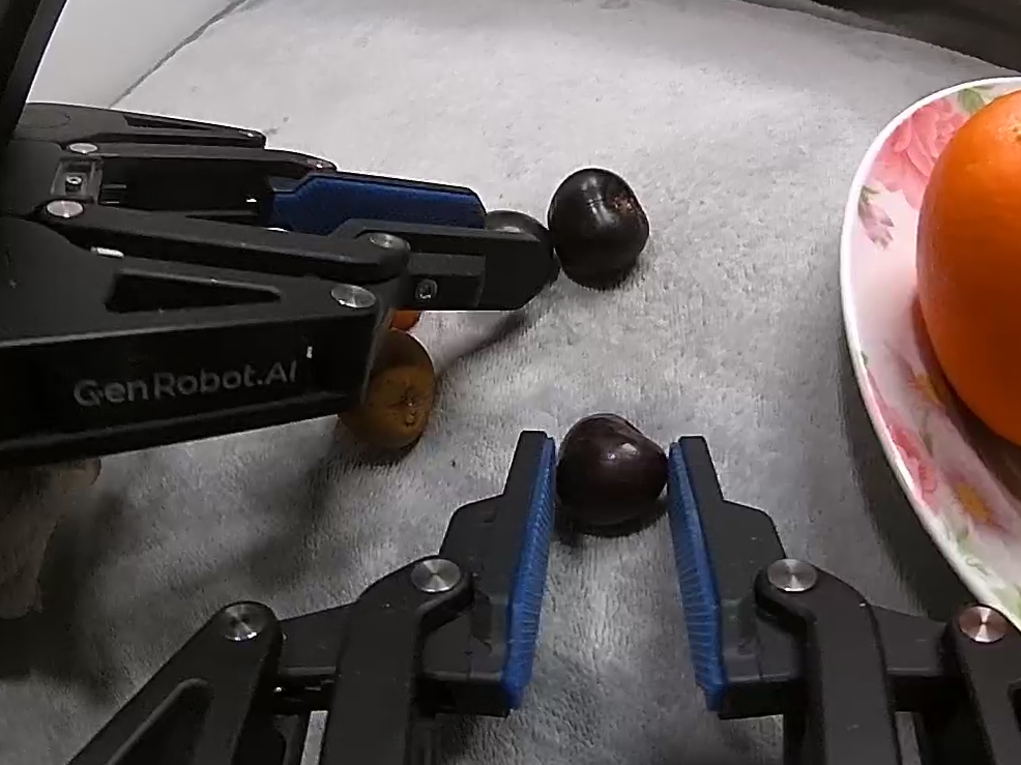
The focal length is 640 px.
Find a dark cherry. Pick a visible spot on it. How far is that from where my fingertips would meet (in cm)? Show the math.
Where the fingertips would meet: pixel (608, 468), depth ~ 12.9 cm
Dark cherry: pixel (613, 472), depth ~ 11.8 cm
Ahead = object depth - fingertip depth = 11.8 - 12.9 = -1.1 cm
Right of the fingertips ~ 0.1 cm
Down from the fingertips ~ -0.2 cm
Straight-line distance = sqrt(ahead**2 + right**2 + down**2) = sqrt((-1.1)**2 + 0.1**2 + (-0.2)**2) = 1.1 cm
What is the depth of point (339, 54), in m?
0.28
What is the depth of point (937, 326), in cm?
10.4
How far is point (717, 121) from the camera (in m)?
0.20
